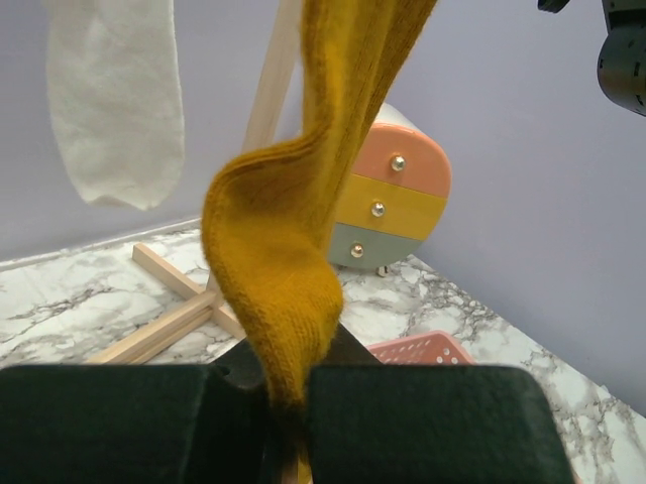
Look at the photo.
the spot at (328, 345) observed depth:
8.8 centimetres.
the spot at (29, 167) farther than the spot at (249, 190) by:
33.2 centimetres.
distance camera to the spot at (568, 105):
62.5 centimetres.
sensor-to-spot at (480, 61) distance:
68.0 centimetres.
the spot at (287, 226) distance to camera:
8.9 centimetres.
